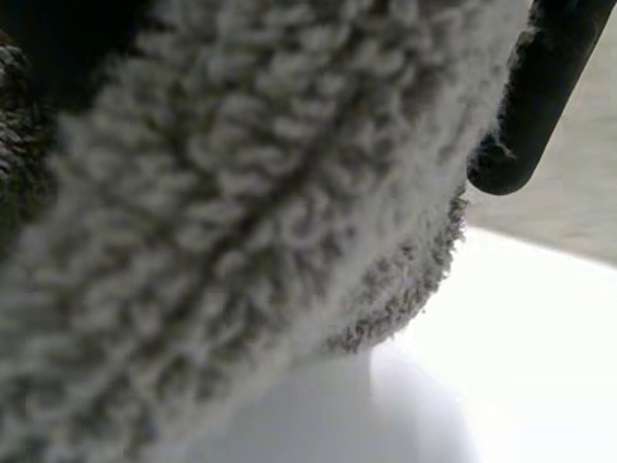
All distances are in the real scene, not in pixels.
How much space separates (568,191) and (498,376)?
1.042 ft

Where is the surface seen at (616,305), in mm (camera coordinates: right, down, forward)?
(218, 52, 421)

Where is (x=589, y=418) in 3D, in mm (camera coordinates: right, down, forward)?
(116, 77, 249)

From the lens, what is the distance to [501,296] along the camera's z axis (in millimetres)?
369

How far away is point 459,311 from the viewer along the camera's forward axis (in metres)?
0.326

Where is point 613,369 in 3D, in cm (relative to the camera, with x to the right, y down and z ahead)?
(15.5, 7.0, 30.5)

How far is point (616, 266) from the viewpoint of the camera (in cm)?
53.7

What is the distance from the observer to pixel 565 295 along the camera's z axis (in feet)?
1.350

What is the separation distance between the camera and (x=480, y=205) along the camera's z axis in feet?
1.769

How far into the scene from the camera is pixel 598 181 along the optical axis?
519mm

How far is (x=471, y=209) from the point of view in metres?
0.541

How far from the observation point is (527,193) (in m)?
0.529

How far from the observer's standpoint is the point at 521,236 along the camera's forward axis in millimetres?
541
